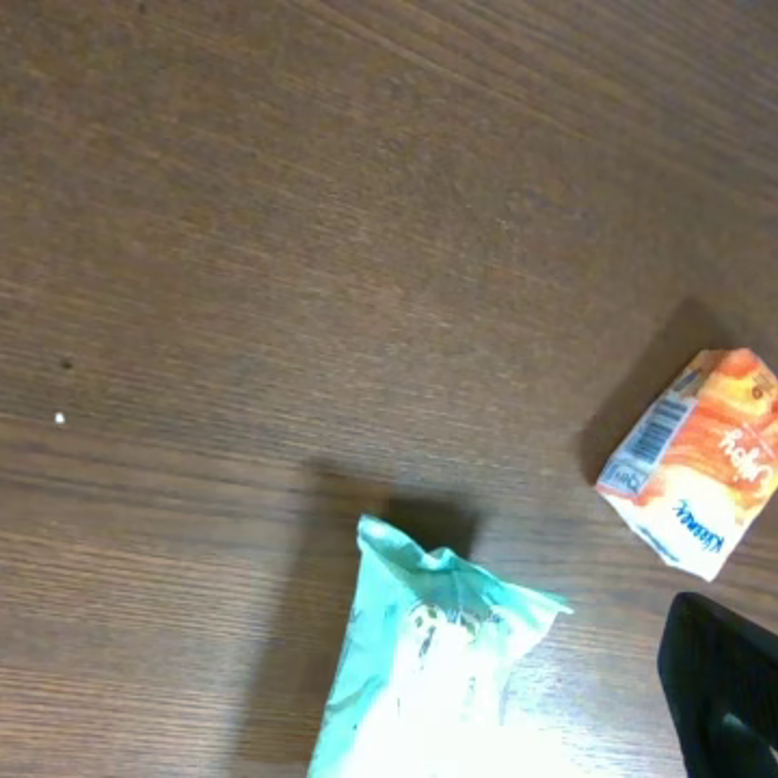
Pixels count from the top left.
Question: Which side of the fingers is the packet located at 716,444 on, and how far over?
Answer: 5.8 inches to the right

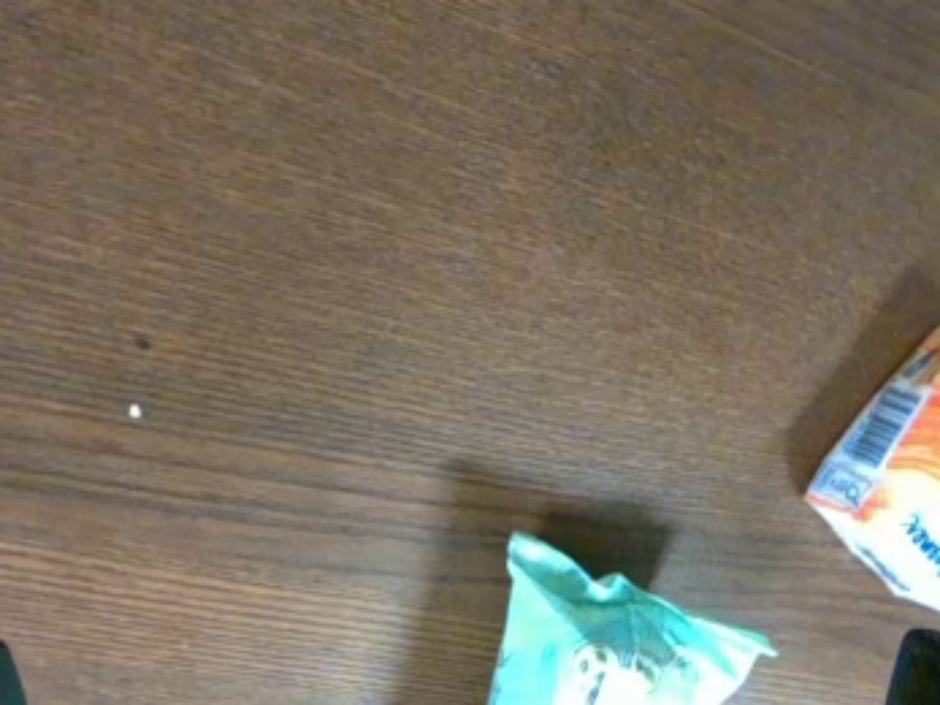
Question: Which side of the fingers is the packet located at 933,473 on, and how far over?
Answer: 5.4 inches to the right

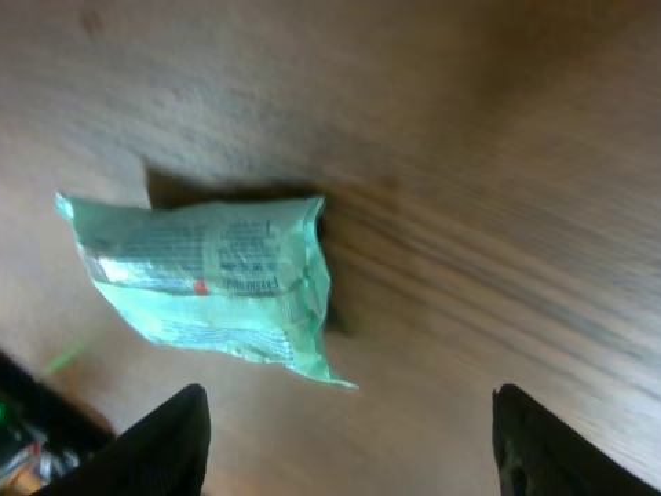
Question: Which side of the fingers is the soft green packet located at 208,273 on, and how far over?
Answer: 1.9 inches to the left

